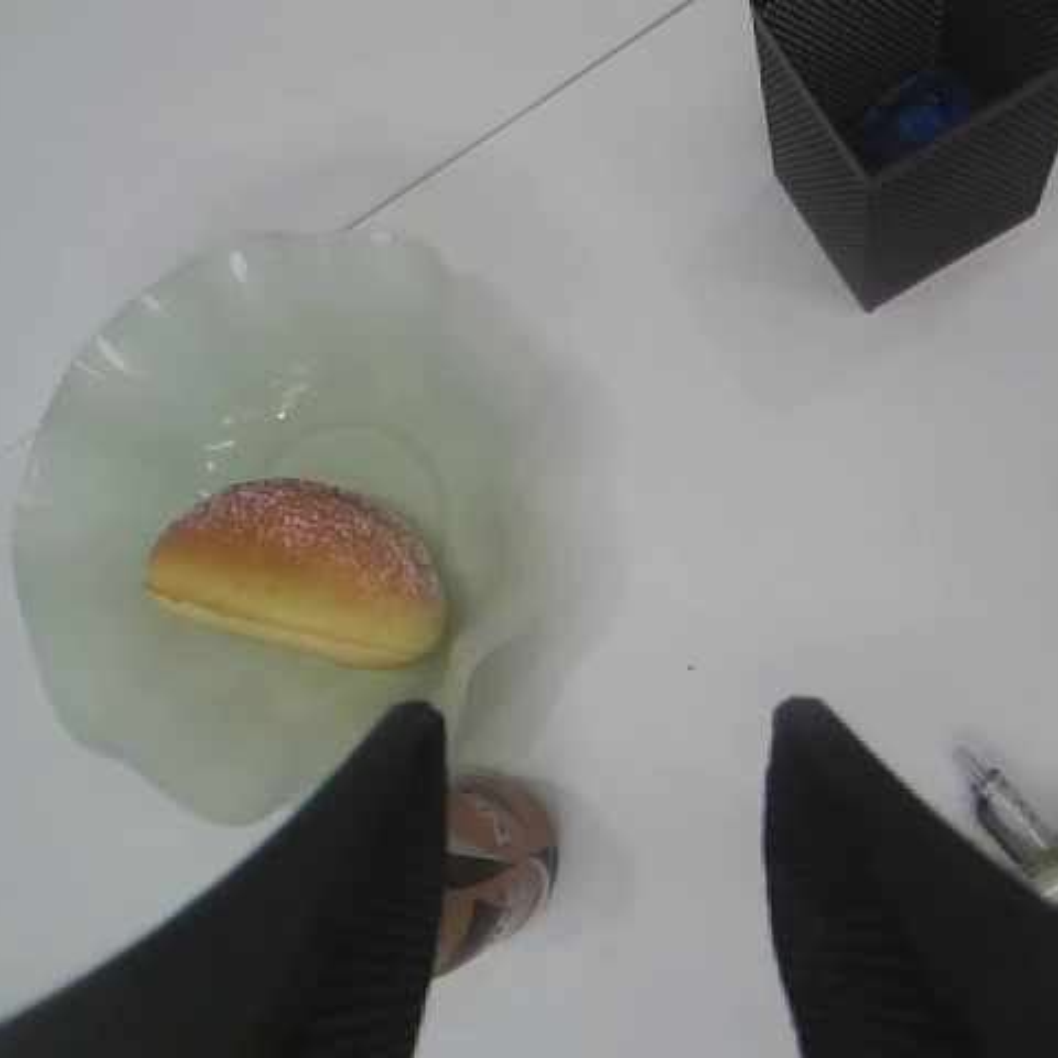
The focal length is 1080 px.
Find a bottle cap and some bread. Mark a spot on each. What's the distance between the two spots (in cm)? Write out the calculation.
Bottle cap: pixel (492, 862), depth ~ 32.7 cm
Bread: pixel (294, 574), depth ~ 37.7 cm
Offset in the image plane ~ 11.1 cm
Depth offset = 37.7 - 32.7 = 5.0 cm
Total distance = sqrt(offset in the image plane**2 + depth offset**2) = sqrt(11.1**2 + 5.0**2) = 12.2 cm
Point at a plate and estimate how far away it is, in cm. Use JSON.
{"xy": [474, 400], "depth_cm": 41.9}
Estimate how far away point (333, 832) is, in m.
0.09
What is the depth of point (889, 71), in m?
0.40
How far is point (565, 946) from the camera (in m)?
0.39
